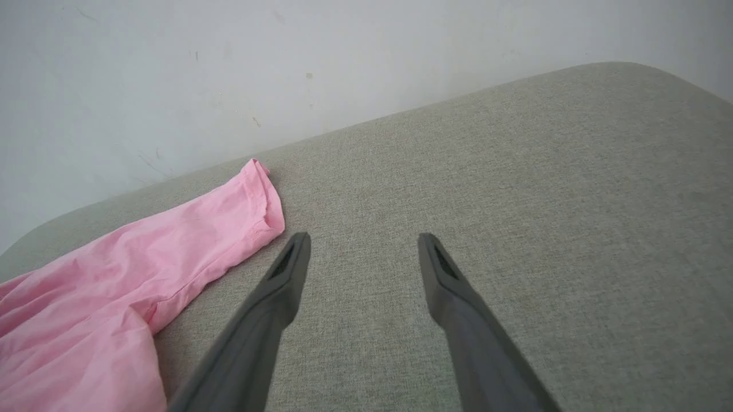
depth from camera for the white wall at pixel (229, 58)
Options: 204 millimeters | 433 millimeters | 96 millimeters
433 millimeters
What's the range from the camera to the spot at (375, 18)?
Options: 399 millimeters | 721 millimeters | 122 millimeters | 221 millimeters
399 millimeters
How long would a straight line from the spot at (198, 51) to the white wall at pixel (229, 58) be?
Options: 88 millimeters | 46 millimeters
46 millimeters
